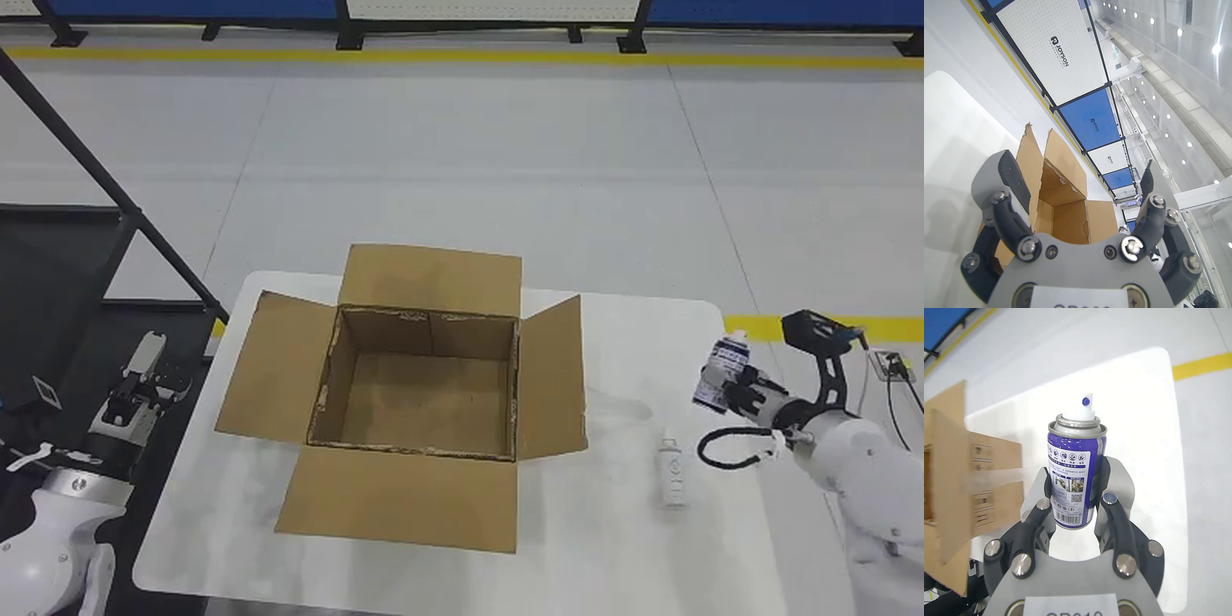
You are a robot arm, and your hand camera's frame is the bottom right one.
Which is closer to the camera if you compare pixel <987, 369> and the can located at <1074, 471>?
the can located at <1074, 471>
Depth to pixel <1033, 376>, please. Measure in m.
around 1.271 m
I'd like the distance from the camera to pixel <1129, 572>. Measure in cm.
around 5.2 cm
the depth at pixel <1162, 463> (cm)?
around 29.6 cm
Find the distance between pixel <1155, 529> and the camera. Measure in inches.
around 11.7 in
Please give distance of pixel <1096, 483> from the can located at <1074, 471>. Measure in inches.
around 0.9 in
